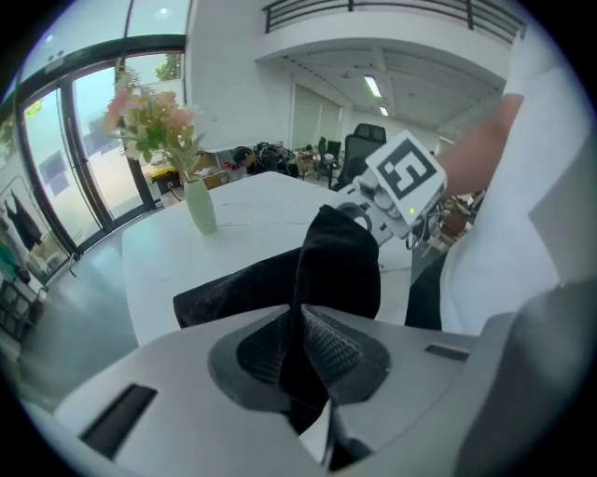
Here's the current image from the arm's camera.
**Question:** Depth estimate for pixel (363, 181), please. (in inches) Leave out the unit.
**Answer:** 6

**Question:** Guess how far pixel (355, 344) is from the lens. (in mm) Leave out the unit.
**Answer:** 64

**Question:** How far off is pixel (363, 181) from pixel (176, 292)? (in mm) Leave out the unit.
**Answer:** 340

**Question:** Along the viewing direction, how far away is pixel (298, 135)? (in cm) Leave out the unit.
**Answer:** 339

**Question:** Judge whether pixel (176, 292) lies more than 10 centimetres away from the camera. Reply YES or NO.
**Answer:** YES

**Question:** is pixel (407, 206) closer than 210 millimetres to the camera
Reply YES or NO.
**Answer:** YES

